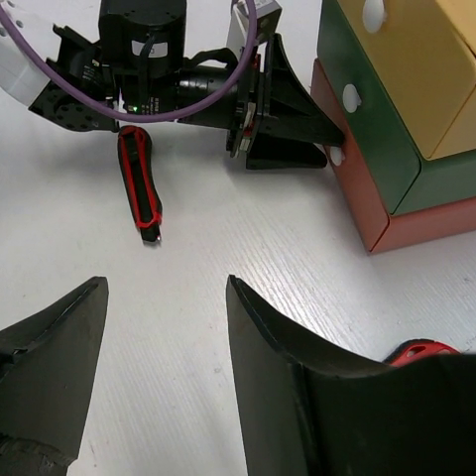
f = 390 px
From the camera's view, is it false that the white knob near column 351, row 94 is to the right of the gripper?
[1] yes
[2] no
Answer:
2
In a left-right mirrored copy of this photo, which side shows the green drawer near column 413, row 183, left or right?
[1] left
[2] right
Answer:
1
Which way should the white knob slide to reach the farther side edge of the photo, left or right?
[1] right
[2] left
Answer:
2
